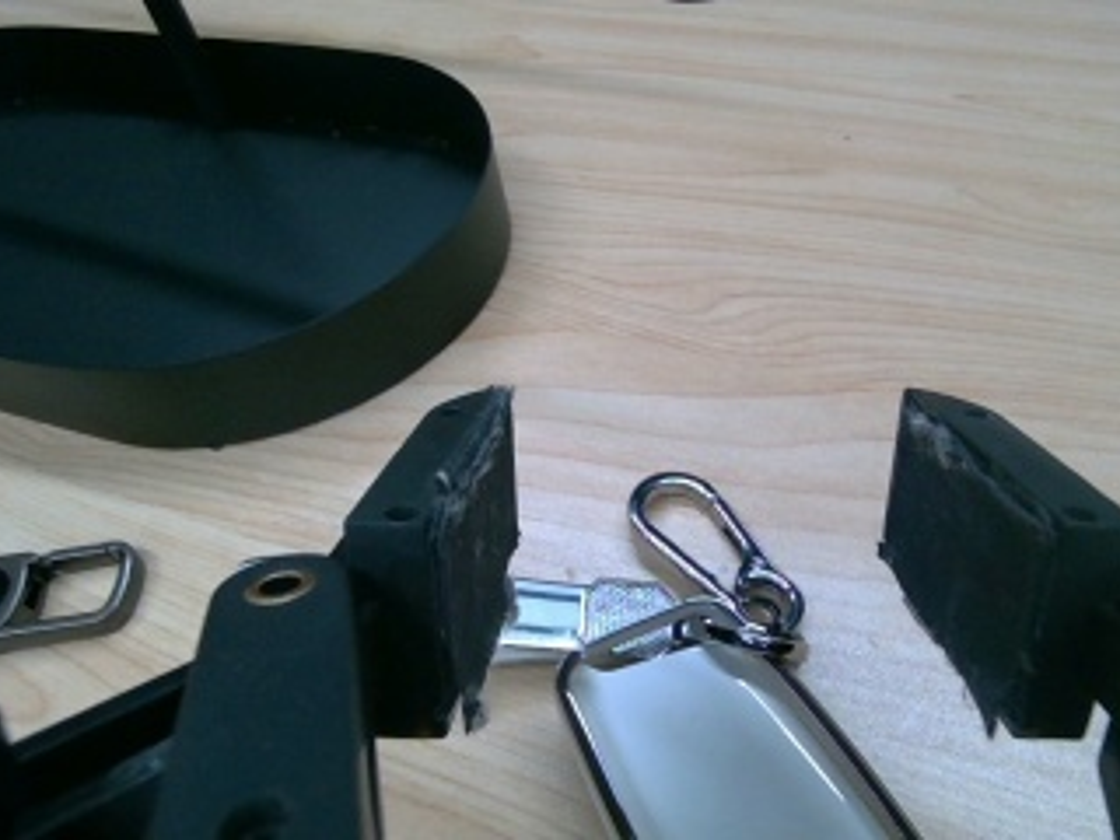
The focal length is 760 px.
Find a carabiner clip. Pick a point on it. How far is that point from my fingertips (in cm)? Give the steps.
Where the fingertips would meet: pixel (703, 464), depth ≈ 11.2 cm
Carabiner clip: pixel (764, 600), depth ≈ 15.6 cm
Ahead = object depth − fingertip depth = 15.6 − 11.2 = 4.4 cm
Right of the fingertips ≈ 1.6 cm
Down from the fingertips ≈ 3.0 cm
Distance = √(ahead² + right² + down²) = √(4.4² + 1.6² + 3.0²) = 5.6 cm
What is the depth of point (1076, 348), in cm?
19.7
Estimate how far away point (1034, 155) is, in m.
0.256
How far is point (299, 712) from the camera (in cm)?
5.4
